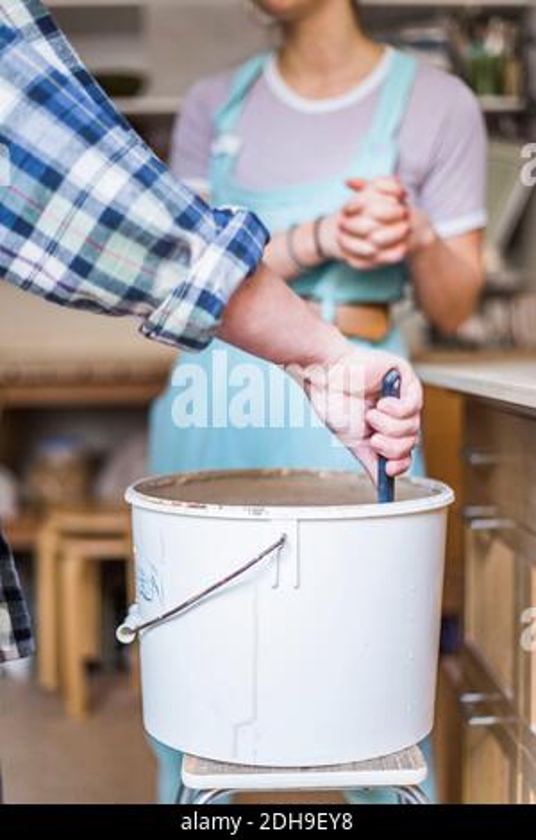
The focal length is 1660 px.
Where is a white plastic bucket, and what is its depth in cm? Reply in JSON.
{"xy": [288, 613], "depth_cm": 166.7}
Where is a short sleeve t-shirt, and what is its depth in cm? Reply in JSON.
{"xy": [336, 138], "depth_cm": 221.3}
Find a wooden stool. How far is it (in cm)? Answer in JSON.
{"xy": [304, 778], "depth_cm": 170.7}
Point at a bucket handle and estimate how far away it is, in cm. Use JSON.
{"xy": [136, 628], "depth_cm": 173.4}
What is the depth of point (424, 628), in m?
1.743
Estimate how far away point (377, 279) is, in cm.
221.2
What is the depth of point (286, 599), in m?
1.665
